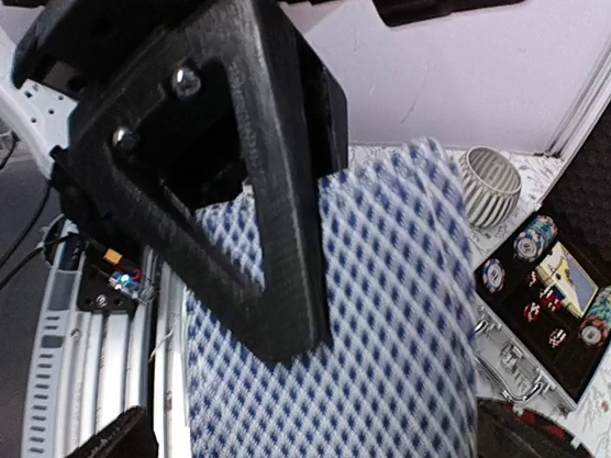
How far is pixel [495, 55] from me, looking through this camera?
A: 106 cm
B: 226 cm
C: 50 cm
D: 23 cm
C
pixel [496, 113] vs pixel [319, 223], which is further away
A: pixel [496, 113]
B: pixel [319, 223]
A
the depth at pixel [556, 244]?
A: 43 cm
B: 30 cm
A
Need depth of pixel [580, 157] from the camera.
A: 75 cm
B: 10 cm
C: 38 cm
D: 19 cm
C
